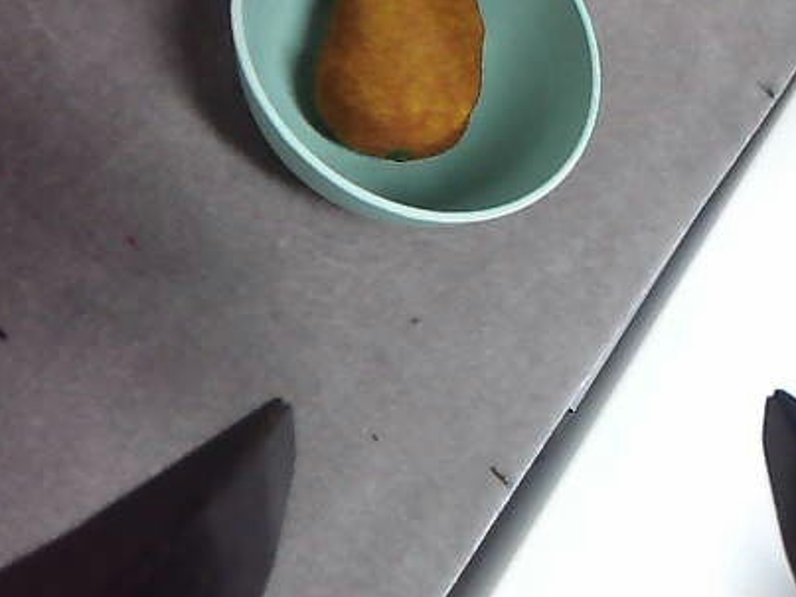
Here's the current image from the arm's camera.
> Estimate the gripper-frame move that brings the fingertips to the golden-brown fruit at column 401, row 54. (Unit: centimeters) Digits only. Count right and up and forward as positive.
(-4.2, +1.7, +17.5)
